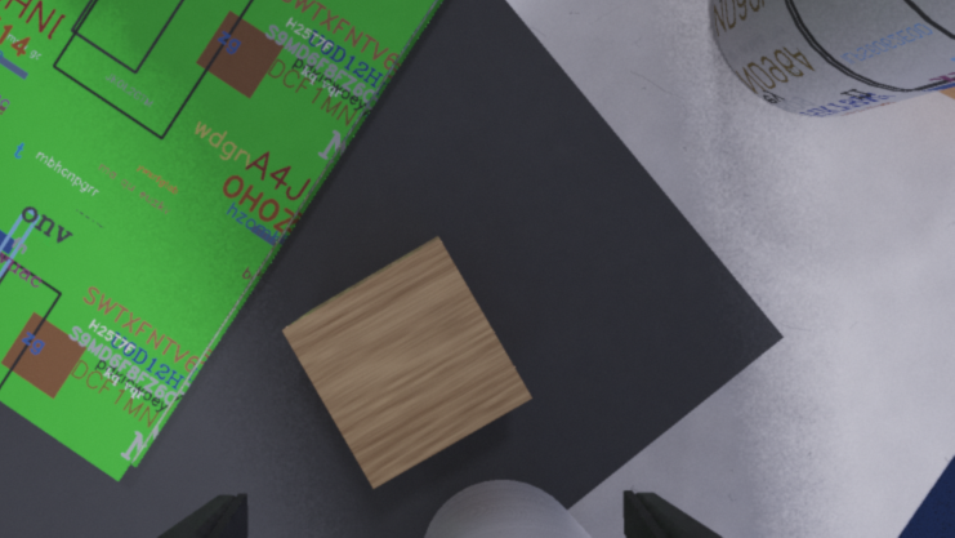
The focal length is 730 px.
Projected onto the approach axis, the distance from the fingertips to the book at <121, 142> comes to 120 millimeters.
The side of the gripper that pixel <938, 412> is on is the right.
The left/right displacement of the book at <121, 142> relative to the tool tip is 103 millimeters left.
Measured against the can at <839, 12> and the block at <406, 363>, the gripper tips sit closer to the block.
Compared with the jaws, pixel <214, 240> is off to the left.
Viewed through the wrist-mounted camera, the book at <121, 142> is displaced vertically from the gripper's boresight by 74 millimeters up.
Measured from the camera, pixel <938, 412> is 249 millimeters away.
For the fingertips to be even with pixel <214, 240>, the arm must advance 119 millimeters.
